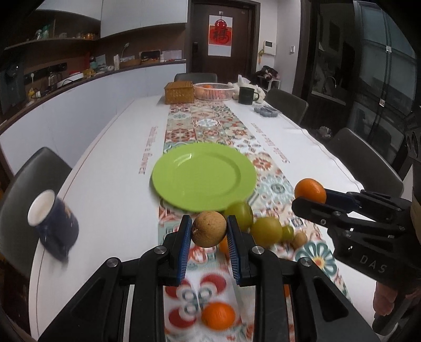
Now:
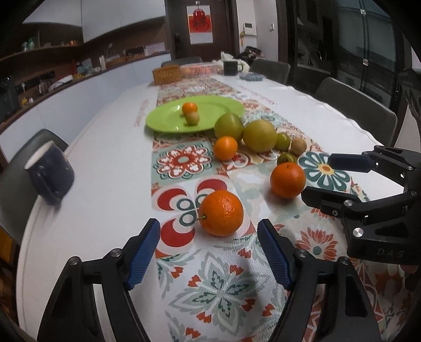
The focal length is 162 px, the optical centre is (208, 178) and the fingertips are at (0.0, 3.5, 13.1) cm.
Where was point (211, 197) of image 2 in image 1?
[211, 309]
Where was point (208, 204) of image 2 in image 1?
[208, 315]
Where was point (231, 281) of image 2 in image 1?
out of view
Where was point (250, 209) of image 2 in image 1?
[242, 306]
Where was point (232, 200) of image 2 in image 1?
[228, 311]
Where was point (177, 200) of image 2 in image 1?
[182, 291]
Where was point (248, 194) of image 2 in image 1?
[244, 293]
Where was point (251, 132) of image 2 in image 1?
[259, 229]
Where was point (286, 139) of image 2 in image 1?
[290, 233]
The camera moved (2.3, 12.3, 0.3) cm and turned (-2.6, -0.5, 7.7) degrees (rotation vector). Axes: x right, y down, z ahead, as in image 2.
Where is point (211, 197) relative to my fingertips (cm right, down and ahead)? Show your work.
Same point in image 1: (211, 309)
Lens distortion: too large to triangulate
Depth ≈ 13.9 cm
Right of the camera = (x - centre x) * depth / focal length = (211 - 208) * 13.9 / 162 = 0.3 cm
Down from the camera = (y - centre y) * depth / focal length = (197 - 178) * 13.9 / 162 = 1.6 cm
From the fingertips = (right, down, depth) - fingertips = (0.3, 1.6, 13.9) - (0.0, 3.5, 13.1) = (0.3, -1.9, 0.8) cm
Between the fingers? maybe
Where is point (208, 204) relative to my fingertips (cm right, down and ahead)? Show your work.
Same point in image 1: (208, 315)
Lens distortion: too large to triangulate
Depth ≈ 13.5 cm
Right of the camera = (x - centre x) * depth / focal length = (208 - 208) * 13.5 / 162 = 0.0 cm
Down from the camera = (y - centre y) * depth / focal length = (204 - 178) * 13.5 / 162 = 2.2 cm
From the fingertips = (right, down, depth) - fingertips = (0.0, 2.2, 13.5) - (0.0, 3.5, 13.1) = (0.0, -1.3, 0.4) cm
Between the fingers? maybe
